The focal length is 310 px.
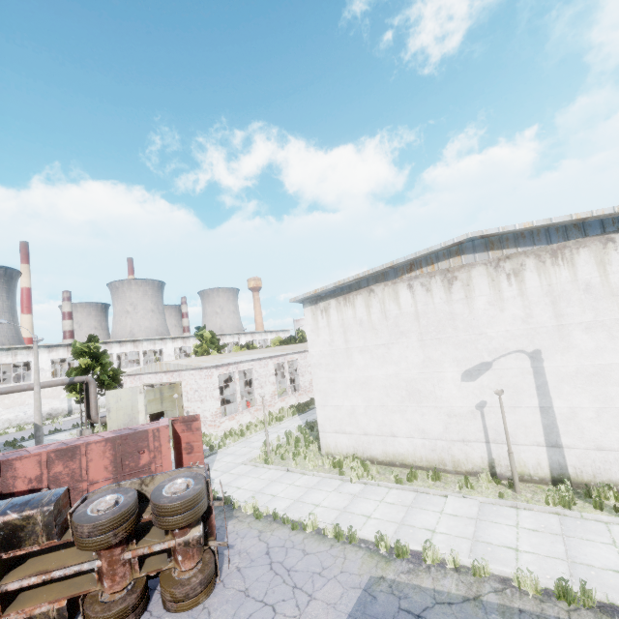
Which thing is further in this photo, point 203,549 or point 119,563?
point 203,549

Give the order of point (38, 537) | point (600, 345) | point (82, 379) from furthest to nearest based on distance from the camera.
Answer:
1. point (82, 379)
2. point (600, 345)
3. point (38, 537)

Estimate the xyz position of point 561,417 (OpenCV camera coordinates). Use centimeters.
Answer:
(836, 358, 1027)

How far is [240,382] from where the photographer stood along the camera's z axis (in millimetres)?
28391

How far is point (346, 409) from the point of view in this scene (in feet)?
48.3

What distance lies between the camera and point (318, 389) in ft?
51.2

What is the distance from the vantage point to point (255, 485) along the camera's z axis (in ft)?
43.8

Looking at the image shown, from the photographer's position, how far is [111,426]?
25375 mm

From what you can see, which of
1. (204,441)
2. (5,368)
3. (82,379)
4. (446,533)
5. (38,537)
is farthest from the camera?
(5,368)

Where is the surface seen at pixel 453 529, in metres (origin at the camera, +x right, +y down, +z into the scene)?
(4.10, 6.28, 8.84)

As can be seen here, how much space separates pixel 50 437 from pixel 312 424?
26.6 m

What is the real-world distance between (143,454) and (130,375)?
18785 mm

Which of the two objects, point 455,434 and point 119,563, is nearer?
point 119,563

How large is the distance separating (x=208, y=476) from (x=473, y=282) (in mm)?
10992

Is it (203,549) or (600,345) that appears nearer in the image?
(203,549)

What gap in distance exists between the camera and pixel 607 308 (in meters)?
9.68

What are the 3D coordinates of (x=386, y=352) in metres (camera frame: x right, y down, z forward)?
(3.39, 1.90, 13.66)

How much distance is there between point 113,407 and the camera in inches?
1010

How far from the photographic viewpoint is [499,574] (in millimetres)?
7062

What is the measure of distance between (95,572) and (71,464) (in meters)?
5.22

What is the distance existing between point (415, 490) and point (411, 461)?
6.31ft

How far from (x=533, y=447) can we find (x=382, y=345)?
6281mm

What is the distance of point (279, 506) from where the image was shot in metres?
11.3
